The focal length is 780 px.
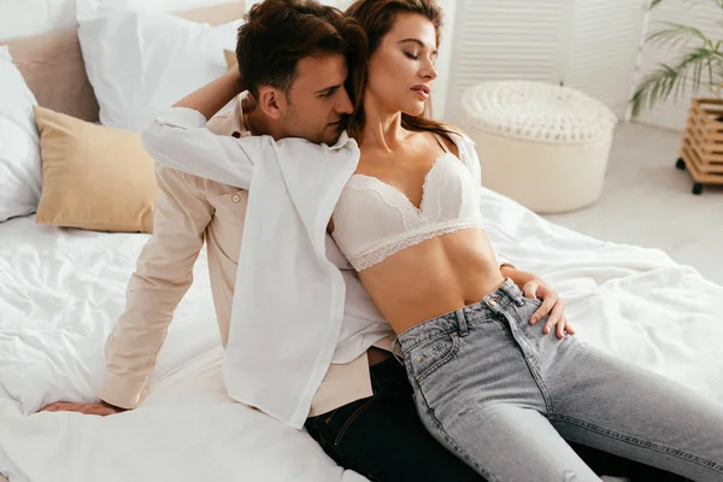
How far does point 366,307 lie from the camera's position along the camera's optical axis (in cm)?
145

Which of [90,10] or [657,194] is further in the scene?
[657,194]

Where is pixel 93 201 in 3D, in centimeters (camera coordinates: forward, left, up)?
(208, 72, 11)

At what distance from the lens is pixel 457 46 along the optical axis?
3.92 m

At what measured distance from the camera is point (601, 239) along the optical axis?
10.5 feet

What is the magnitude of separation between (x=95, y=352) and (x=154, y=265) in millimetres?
354

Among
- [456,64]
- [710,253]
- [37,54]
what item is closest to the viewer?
[37,54]

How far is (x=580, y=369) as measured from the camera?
4.46ft

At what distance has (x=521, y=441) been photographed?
3.84 ft

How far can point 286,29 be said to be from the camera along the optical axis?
134 centimetres

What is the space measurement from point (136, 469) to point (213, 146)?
0.56m

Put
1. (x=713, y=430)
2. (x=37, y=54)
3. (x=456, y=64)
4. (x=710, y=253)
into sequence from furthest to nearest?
(x=456, y=64) > (x=710, y=253) > (x=37, y=54) > (x=713, y=430)

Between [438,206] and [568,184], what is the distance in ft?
6.67

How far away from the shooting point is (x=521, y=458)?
1.15m

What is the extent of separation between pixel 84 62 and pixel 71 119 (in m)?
0.37

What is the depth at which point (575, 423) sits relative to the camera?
1317 mm

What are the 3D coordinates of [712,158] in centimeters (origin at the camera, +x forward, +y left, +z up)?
(354, -160, 38)

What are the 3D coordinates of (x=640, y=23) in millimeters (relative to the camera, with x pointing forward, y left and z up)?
(4289, -1542, 1202)

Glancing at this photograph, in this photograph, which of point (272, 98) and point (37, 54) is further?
point (37, 54)

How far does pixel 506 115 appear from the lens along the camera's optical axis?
329 cm

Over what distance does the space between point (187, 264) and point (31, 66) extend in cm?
131

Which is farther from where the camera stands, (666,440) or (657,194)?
(657,194)

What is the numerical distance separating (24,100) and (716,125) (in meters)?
2.81
